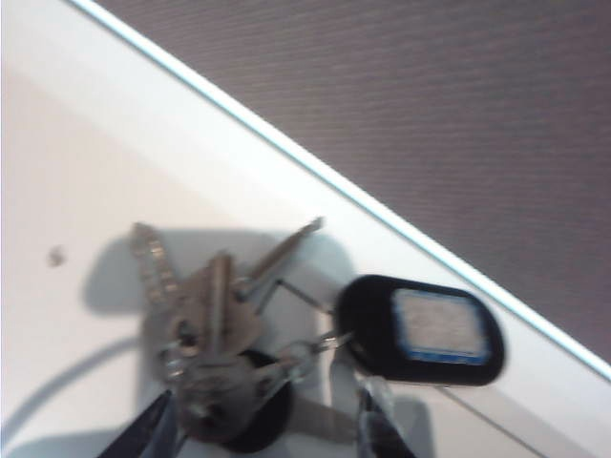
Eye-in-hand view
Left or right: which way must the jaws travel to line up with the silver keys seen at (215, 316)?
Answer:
left
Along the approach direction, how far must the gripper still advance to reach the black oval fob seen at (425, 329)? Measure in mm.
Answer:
49 millimeters in the pointing direction.
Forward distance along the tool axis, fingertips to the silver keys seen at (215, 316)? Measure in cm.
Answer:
Looks like 3.9 centimeters.
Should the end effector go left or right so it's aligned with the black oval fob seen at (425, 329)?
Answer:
I'm going with right.
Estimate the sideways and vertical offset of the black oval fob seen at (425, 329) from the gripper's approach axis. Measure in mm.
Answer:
Move 47 millimeters right and 27 millimeters down.
